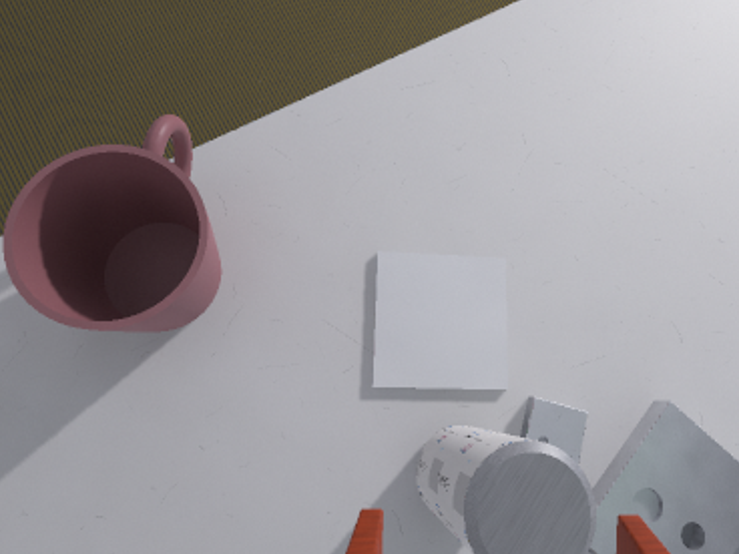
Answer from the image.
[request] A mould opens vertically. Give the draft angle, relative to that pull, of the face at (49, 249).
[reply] 5 degrees
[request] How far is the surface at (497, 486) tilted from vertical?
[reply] 89 degrees
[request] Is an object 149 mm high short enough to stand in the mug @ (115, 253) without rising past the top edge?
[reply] no
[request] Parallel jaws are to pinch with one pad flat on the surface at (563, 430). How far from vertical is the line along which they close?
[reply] 0 degrees
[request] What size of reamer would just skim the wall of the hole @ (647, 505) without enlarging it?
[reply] 19 mm
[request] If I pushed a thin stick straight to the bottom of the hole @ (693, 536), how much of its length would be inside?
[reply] 11 mm
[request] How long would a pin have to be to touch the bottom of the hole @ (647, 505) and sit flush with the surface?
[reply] 5 mm
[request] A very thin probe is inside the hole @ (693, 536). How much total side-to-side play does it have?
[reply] 15 mm
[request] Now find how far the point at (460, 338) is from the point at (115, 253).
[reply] 210 mm
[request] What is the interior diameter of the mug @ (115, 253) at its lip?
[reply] 78 mm
